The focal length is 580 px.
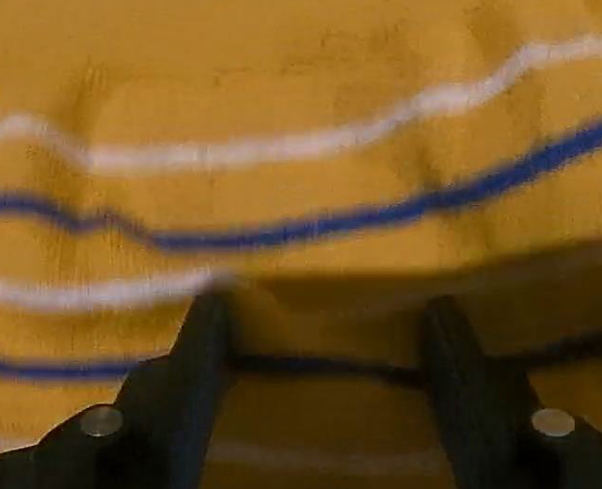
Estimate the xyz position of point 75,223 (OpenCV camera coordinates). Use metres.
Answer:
(-0.054, -0.004, 0.131)

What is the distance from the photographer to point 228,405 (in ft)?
0.402

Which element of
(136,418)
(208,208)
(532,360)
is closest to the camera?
(136,418)

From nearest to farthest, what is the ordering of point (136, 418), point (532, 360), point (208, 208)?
point (136, 418) → point (532, 360) → point (208, 208)

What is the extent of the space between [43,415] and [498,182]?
11.2cm

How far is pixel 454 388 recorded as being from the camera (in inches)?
3.52

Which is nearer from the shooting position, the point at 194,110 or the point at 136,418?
the point at 136,418

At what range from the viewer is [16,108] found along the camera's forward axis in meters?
0.141

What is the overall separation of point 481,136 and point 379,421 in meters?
0.062

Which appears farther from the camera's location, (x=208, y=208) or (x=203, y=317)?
(x=208, y=208)

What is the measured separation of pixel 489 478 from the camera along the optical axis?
74 mm

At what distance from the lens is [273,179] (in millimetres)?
130

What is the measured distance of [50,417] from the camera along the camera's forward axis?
4.75 inches

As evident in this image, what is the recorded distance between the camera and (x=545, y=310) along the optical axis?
10.7 cm

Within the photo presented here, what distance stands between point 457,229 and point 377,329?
2.6 cm

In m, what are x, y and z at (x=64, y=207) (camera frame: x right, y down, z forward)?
(-0.057, -0.008, 0.132)

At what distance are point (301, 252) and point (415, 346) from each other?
1.25 inches

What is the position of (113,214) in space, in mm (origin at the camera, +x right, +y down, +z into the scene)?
(-44, -6, 132)

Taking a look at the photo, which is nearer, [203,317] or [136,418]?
[136,418]

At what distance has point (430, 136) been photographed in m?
0.117

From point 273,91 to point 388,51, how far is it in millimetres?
29

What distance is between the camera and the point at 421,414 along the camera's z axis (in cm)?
11.5

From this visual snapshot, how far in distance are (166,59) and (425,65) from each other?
0.213 feet
